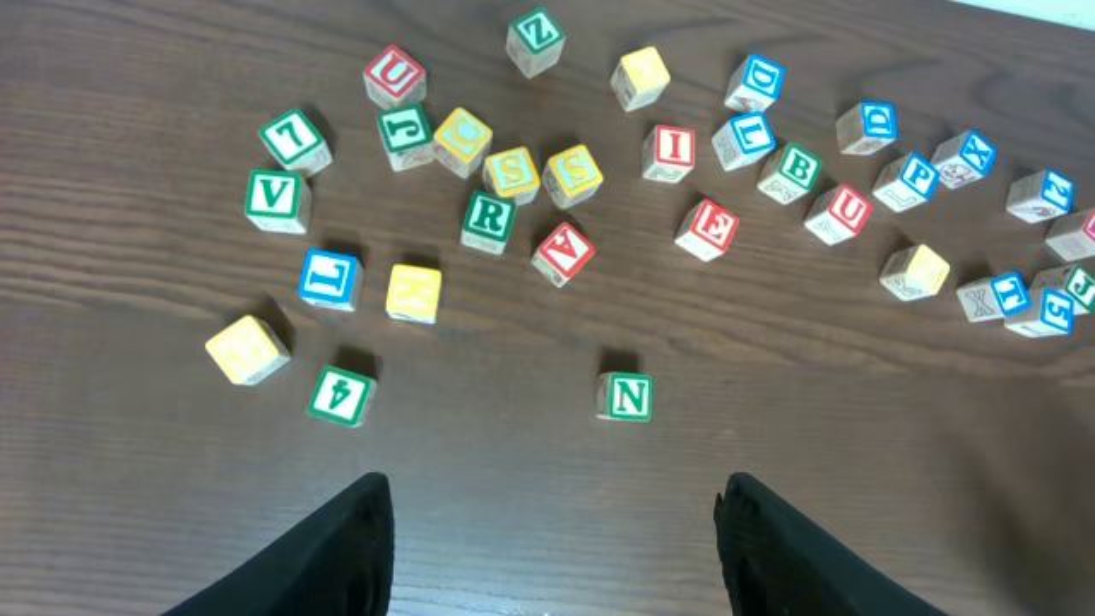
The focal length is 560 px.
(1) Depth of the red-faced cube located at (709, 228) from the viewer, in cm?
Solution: 39.3 cm
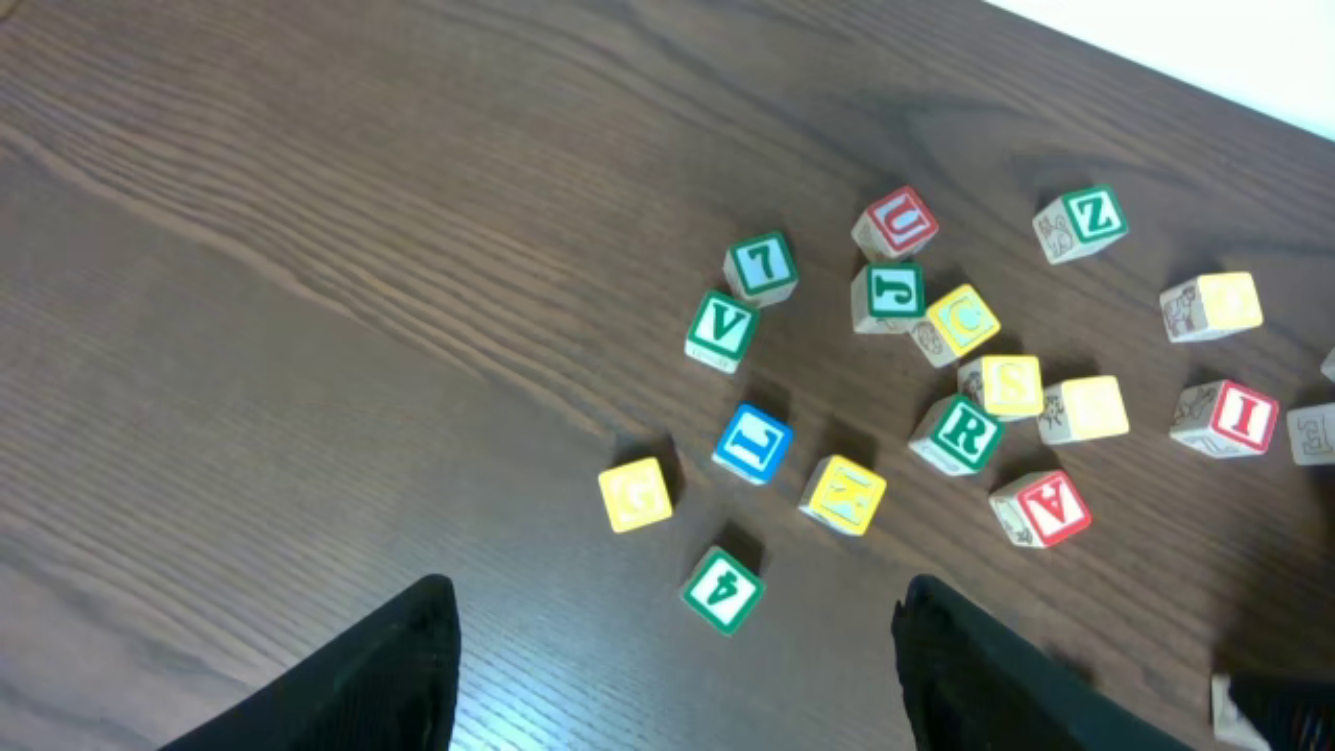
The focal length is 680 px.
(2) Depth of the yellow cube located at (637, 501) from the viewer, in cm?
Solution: 33.1 cm
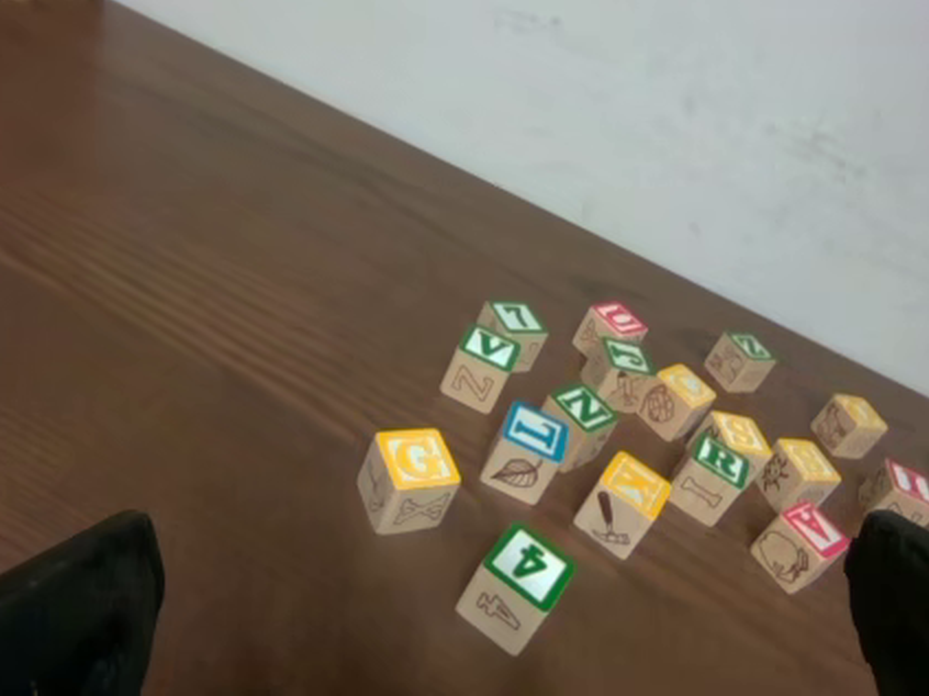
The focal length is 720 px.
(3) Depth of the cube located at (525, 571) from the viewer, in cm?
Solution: 26.8 cm
